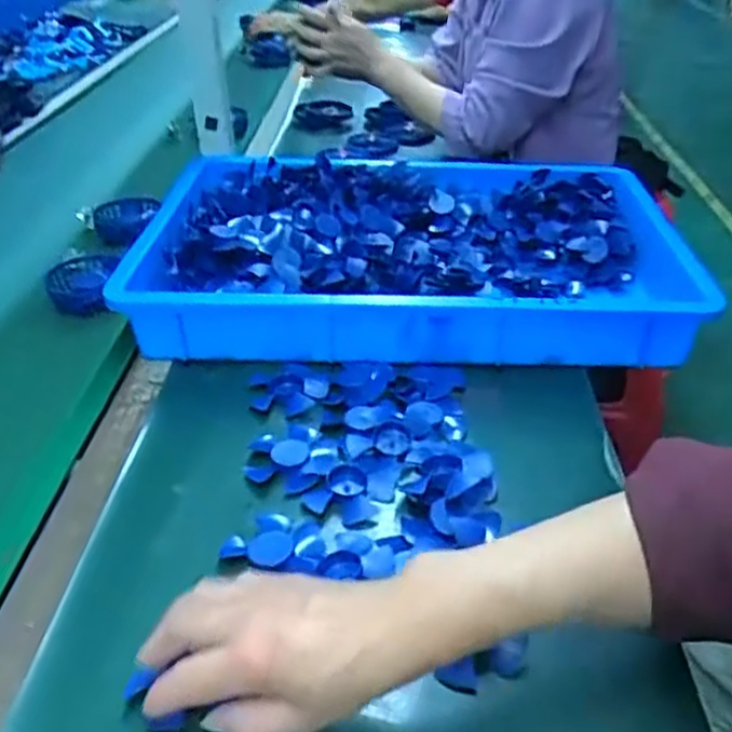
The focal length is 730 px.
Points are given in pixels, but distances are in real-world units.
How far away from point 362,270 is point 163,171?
0.683 m

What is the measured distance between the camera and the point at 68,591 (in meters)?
0.488

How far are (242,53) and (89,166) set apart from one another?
27.37 inches

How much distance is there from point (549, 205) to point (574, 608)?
0.607m

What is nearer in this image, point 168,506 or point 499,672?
point 499,672

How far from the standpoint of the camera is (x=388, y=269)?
801 millimetres

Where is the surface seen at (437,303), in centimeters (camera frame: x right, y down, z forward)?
(6.5, -5.6, 65.4)

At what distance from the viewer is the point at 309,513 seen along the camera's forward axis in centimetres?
54.9

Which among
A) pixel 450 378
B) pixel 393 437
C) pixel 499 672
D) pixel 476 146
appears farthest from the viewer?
pixel 476 146

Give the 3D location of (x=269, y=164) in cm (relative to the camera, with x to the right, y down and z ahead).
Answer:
(-11.5, -24.1, 88.3)

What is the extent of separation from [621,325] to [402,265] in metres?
0.244

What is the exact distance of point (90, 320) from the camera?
796 millimetres

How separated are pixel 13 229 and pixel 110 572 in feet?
2.936

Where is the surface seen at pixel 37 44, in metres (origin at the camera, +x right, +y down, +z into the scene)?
(-0.760, -0.745, 1.740)

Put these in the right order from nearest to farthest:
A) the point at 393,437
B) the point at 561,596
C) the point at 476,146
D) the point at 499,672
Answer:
1. the point at 561,596
2. the point at 499,672
3. the point at 393,437
4. the point at 476,146

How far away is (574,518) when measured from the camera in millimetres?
402

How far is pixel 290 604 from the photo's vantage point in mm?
377

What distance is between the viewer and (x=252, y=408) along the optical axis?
64.7 centimetres

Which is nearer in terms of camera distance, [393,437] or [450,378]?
[393,437]

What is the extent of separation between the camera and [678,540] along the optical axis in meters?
0.383

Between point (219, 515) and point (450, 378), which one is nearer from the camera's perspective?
point (219, 515)

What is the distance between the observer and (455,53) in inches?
54.04

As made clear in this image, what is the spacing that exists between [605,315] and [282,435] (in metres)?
0.304
